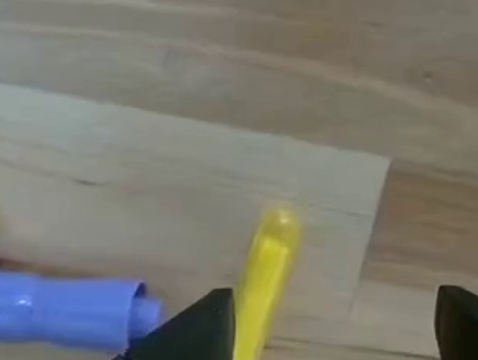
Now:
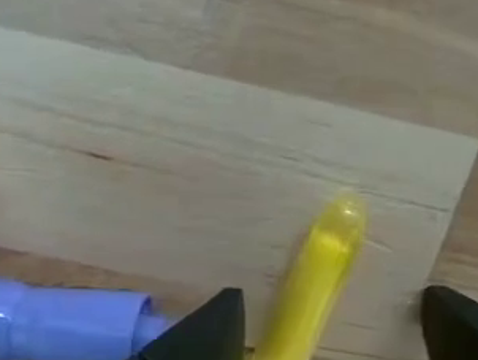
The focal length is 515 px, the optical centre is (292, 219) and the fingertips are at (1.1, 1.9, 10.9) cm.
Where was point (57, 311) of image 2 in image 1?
[66, 298]
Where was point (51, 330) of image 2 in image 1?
[62, 315]
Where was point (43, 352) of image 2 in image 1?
[56, 333]
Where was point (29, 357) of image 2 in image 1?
[46, 337]
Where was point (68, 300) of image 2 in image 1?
[75, 287]
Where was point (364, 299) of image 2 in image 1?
[305, 293]
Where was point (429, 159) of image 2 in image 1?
[349, 175]
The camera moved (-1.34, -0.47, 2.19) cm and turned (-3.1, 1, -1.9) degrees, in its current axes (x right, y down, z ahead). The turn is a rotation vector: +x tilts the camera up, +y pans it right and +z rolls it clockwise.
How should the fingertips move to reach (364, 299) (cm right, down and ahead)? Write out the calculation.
Same point in image 1: (305, 293)
Lens distortion: small
With the camera's turn undone = (305, 293) rotated by (3.1, -1, 1.9) degrees = (294, 265)
Shift in x = 294 - 364 = -70 px
Pixels from centre = 294 - 292 = 2 px
Depth = (focal length × move right - pixels from centre × move ahead) / shift = (515 × (-1.34) - 2 × 2.19) / (-70) = (-690.1 - 4.38) / (-70) = -694.48 / (-70) = 9.9 cm
Right of the camera = (x - centre x) × depth / focal length = (364 - 292) × 9.9 / 515 = 1.4 cm
Down from the camera = (y - centre y) × depth / focal length = (299 - 219) × 9.9 / 515 = 1.5 cm
Offset = (right, down, depth) - fingertips = (1.4, 1.5, 9.9) - (1.1, 1.9, 10.9) = (0.3, -0.4, -1.0) cm
Between the fingers? yes
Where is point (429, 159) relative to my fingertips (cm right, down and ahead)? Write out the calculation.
Same point in image 1: (349, 175)
Lens distortion: small
With the camera's turn undone = (349, 175) rotated by (3.1, -1, 1.9) degrees = (342, 149)
Shift in x = 342 - 429 = -87 px
Pixels from centre = 342 - 292 = 50 px
Depth = (focal length × move right - pixels from centre × move ahead) / shift = (515 × (-1.34) - 50 × 2.19) / (-87) = (-690.1 - 109.5) / (-87) = -799.6 / (-87) = 9.2 cm
Right of the camera = (x - centre x) × depth / focal length = (429 - 292) × 9.2 / 515 = 2.4 cm
Down from the camera = (y - centre y) × depth / focal length = (159 - 219) × 9.2 / 515 = -1.1 cm
Offset = (right, down, depth) - fingertips = (2.4, -1.1, 9.2) - (1.1, 1.9, 10.9) = (1.3, -3.0, -1.7) cm
Between the fingers? no
